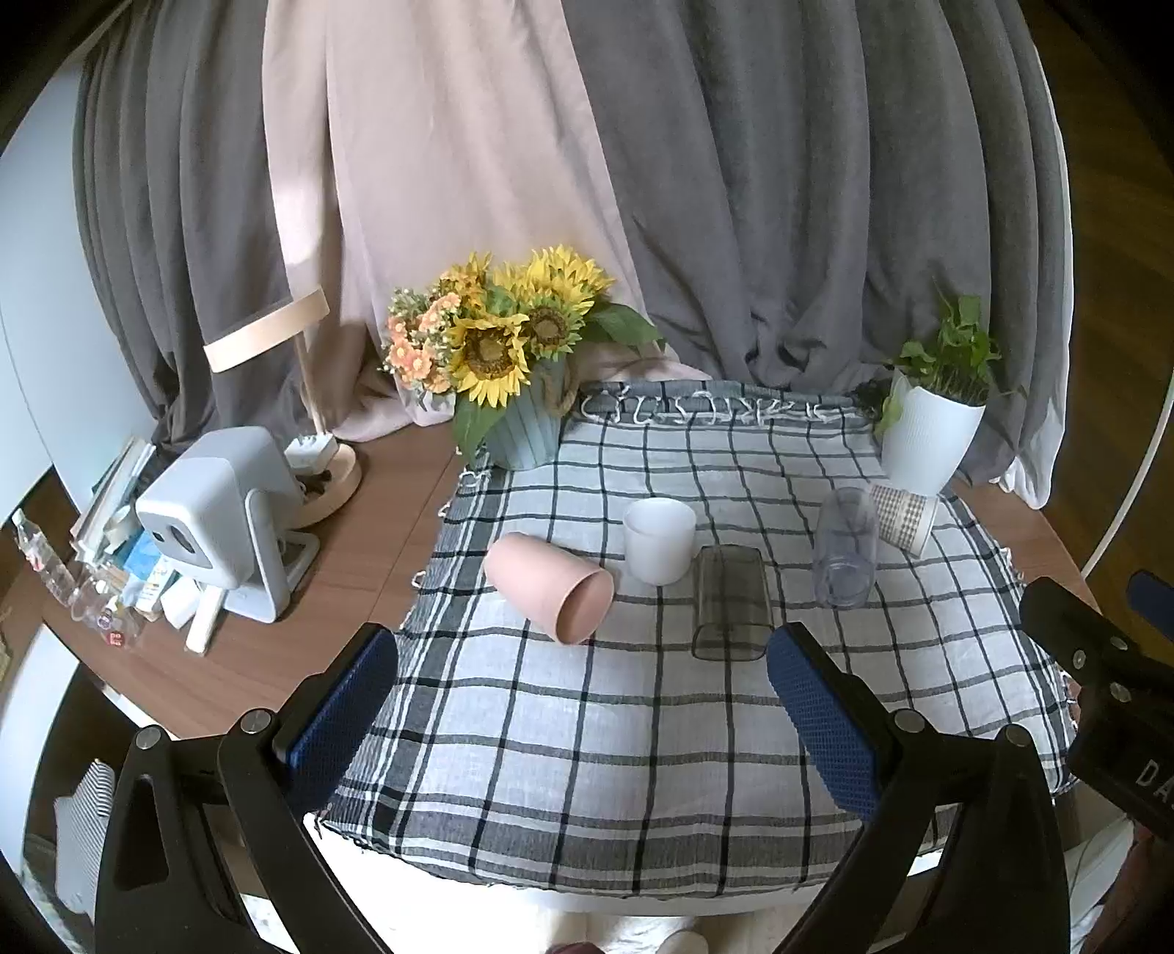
how far the checkered paper cup at [907, 518] from the sunflower vase at [525, 434]
(in cm) A rough figure will do.
About 46 centimeters
Do you know how wide the white cup at [659, 540] is (cm)? A rough figure will do.
About 7 centimeters
I'm curious how wide the pink cup at [551, 585] is. (in cm) A rough figure will do.
About 7 centimeters
How long is the pink cup at [551, 585] in actual size (cm)? A rough figure will do.
About 12 centimeters
Who is nearer to the camera, the smoky square cup at [731, 604] or the sunflower vase at [525, 434]?
The smoky square cup
nearer the camera? the checked cloth at [588, 734] or the white plant pot at [929, 441]
The checked cloth
